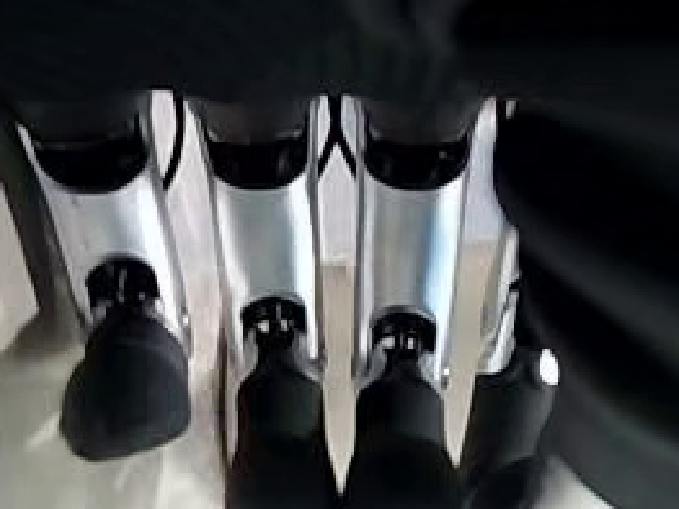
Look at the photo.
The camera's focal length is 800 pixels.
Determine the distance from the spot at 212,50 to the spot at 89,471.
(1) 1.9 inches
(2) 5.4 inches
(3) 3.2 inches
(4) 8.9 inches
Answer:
3
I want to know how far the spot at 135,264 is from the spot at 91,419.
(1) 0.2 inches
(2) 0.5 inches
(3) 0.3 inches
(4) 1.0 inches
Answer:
4
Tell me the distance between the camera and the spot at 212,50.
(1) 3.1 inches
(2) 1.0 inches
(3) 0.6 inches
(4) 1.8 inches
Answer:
1
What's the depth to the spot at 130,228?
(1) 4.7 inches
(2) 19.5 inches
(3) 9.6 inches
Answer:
1
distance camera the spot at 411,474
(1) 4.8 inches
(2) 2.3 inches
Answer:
1
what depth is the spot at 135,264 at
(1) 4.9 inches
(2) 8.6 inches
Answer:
1
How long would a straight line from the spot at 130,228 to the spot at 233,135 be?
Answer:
0.8 inches
